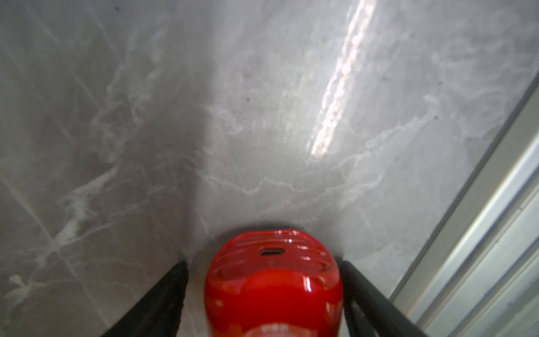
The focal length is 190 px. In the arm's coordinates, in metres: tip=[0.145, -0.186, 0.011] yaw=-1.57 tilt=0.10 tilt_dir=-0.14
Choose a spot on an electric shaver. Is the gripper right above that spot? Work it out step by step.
Electric shaver: at (273, 280)
Spot straight below the gripper: (264, 269)
Gap right in the image: about 0.003 m
Gap up in the image: about 0.024 m (measured parallel to the ground, though from here the point appears below the landing spot)
Image right, in the arm's axes = (cos(yaw), sin(yaw)) = (cos(-1.57), sin(-1.57)) = (0.001, -1.000)
Image up, in the arm's axes = (-sin(yaw), cos(yaw)) = (1.000, 0.001)
Move = gap right * image right + gap up * image up = 0.003 * (0.001, -1.000) + 0.024 * (1.000, 0.001) = (0.024, -0.003) m
Goal = tip + move = (0.145, -0.186) + (0.024, -0.003) = (0.169, -0.189) m
Distance to move = sqrt(0.024^2 + (-0.003)^2) = 0.024 m
Lined up (within 0.02 m)? 0.024 >= 0.02, so no
